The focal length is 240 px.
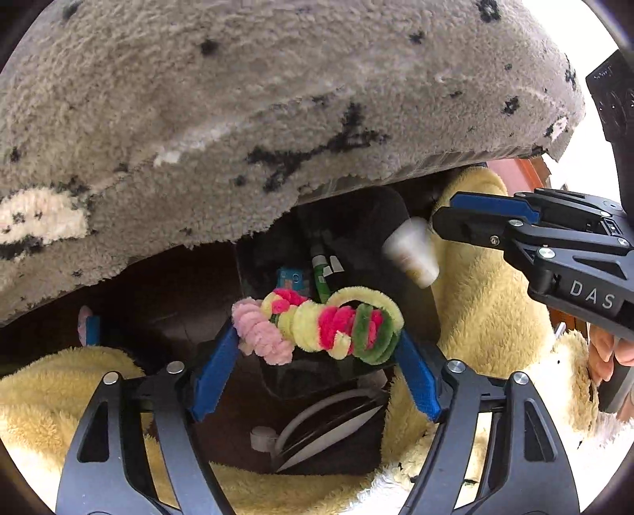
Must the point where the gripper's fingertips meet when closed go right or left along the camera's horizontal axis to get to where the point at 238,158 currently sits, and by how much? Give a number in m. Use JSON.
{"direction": "left", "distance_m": 0.042}

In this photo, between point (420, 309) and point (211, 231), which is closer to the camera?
point (211, 231)

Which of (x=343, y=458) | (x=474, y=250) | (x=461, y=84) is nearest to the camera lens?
(x=461, y=84)

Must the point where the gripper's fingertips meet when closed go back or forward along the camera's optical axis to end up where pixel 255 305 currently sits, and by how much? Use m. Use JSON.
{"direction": "back", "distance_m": 0.023}

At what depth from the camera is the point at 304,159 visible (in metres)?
0.147

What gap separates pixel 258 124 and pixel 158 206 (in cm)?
7.4

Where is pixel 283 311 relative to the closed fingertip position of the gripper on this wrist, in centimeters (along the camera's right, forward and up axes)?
(-1.5, -2.4, 0.9)

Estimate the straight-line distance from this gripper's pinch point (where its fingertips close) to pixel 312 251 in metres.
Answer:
0.318

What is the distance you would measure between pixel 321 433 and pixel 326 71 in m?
0.344

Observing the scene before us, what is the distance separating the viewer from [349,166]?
0.564 ft

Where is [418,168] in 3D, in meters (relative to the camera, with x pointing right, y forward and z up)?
(0.107, 0.232, 0.092)

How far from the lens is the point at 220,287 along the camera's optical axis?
394mm

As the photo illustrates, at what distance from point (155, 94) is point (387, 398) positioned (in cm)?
34.8

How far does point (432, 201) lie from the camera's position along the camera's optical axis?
0.460 m

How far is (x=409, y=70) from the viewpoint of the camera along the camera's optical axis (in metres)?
0.098

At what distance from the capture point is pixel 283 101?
0.319ft

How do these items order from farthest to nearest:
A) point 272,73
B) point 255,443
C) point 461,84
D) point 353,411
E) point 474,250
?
1. point 255,443
2. point 474,250
3. point 353,411
4. point 461,84
5. point 272,73

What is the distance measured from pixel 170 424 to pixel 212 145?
0.114m

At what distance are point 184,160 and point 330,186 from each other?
0.403 feet

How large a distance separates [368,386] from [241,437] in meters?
0.255

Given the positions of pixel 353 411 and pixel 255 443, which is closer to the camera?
pixel 353 411

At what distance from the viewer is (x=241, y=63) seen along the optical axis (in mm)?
70

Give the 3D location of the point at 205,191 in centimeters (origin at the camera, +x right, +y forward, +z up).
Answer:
(-6.6, 12.9, 3.7)

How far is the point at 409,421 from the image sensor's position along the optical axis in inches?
7.18

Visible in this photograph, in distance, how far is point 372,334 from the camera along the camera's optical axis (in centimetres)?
9.5

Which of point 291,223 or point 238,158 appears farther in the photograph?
point 291,223

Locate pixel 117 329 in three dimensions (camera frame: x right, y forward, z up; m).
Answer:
(-0.365, 0.317, -0.135)
